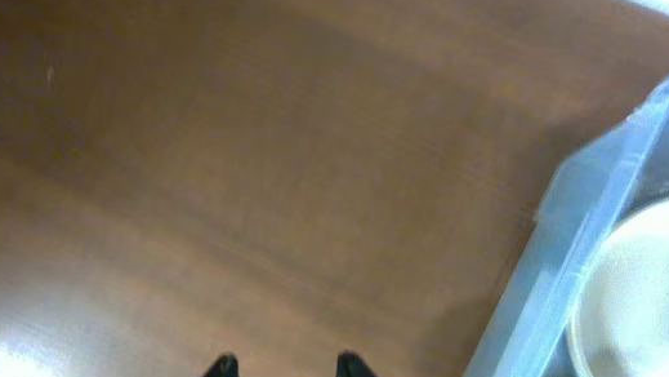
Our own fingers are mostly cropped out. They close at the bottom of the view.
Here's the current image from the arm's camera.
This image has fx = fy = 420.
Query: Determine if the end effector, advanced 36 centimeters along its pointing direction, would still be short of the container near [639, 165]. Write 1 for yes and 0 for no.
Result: 0
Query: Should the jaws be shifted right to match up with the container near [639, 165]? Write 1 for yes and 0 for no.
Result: 1
